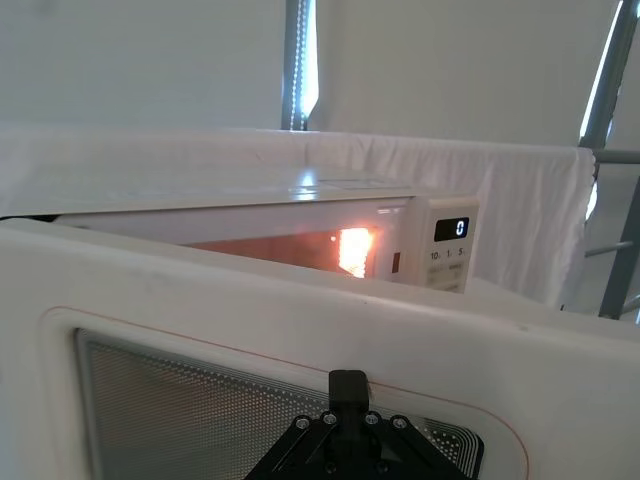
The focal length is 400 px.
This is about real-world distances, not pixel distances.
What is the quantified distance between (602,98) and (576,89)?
0.21 m

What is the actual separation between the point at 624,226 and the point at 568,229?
0.66 metres

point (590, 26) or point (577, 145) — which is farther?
point (577, 145)

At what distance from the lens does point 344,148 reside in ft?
2.36

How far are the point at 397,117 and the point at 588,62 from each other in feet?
3.24

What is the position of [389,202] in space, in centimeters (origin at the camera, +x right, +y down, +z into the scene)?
(6.6, -3.7, 40.0)

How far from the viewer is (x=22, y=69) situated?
2.070ft

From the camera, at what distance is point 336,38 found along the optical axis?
90.4 centimetres

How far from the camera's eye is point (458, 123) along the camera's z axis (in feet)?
3.96

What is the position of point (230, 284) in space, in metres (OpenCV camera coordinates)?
(-0.040, 0.019, 0.172)

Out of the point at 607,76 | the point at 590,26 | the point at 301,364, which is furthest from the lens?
the point at 607,76

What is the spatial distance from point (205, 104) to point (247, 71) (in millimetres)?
114

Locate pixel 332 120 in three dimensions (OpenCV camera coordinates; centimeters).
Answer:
(2.2, -29.1, 96.5)

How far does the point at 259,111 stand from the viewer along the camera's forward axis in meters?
0.86

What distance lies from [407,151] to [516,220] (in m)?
0.46

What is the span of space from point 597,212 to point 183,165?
1.57 meters

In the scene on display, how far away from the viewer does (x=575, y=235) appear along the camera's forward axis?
125.2 cm

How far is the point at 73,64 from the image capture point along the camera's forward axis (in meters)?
0.66

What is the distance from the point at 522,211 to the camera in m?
1.08

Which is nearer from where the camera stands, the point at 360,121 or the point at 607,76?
the point at 360,121

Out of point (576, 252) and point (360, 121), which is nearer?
point (360, 121)

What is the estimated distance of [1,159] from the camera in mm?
468

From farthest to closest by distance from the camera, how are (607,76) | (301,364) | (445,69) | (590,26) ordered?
(607,76)
(590,26)
(445,69)
(301,364)
